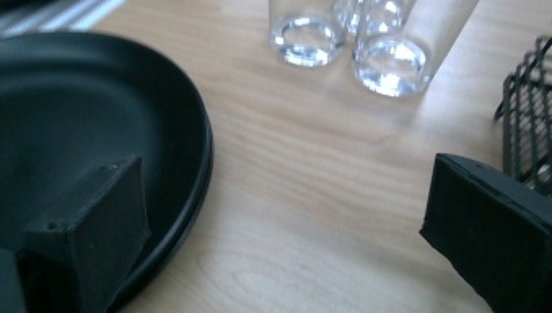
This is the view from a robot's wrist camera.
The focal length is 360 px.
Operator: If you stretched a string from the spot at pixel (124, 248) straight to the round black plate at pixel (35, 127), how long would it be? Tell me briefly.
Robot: Roughly 181 mm in a straight line.
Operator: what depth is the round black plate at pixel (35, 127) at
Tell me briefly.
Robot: Roughly 212 mm.
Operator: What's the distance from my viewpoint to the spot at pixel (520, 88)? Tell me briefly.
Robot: 235 mm or so.
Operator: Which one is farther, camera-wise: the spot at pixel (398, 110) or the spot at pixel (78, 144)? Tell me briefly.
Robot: The farther one is the spot at pixel (398, 110).
